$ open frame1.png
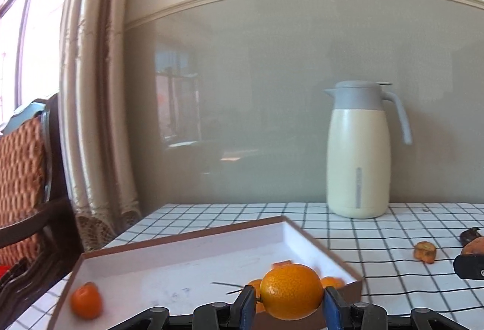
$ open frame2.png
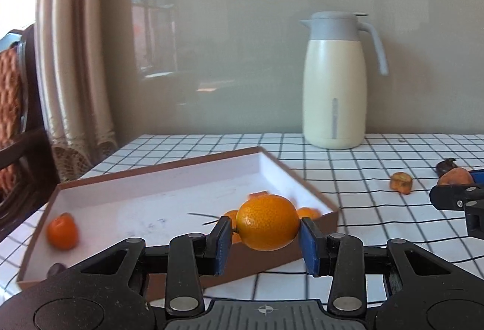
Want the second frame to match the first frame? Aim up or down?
Up.
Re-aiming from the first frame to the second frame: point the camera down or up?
Down.
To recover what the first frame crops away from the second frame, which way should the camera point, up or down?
Down.
